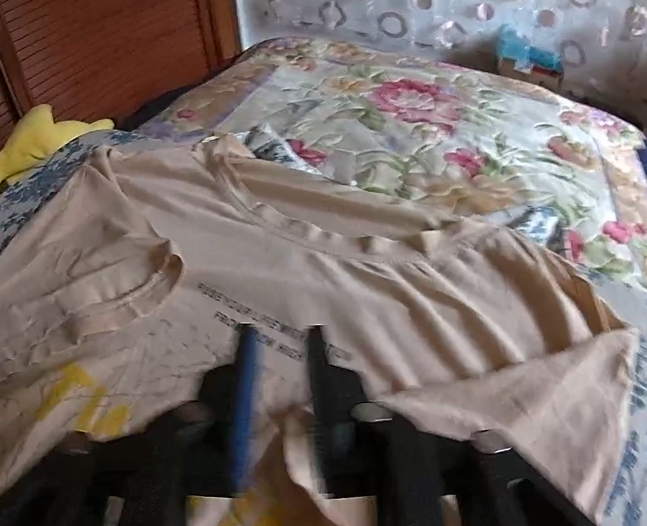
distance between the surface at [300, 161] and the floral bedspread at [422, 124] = 33.4 centimetres.
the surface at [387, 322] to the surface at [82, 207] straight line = 23.9 centimetres.
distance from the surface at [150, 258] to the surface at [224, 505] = 15.1 centimetres.
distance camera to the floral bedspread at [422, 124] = 86.8 centimetres.
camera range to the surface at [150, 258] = 22.6 centimetres.
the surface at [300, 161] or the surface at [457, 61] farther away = The surface at [457, 61].
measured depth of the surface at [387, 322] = 19.5 centimetres.
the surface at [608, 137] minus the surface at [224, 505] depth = 74.1 centimetres.
